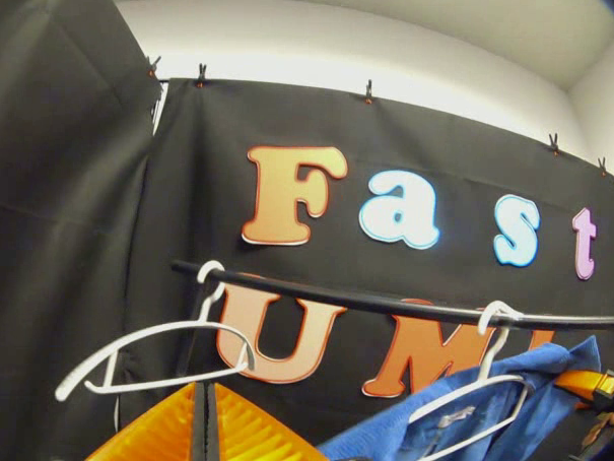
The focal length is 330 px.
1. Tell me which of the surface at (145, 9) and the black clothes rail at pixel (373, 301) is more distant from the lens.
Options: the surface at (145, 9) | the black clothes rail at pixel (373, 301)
the surface at (145, 9)
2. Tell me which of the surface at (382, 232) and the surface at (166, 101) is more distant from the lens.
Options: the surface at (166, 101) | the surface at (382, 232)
the surface at (166, 101)
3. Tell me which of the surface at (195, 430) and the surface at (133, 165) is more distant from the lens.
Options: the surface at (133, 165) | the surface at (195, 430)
the surface at (133, 165)
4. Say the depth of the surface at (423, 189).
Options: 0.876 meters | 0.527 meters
0.876 meters
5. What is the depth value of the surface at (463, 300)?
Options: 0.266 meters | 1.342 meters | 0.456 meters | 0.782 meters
0.782 meters
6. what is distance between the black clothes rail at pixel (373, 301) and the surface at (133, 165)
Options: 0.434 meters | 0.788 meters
0.788 meters
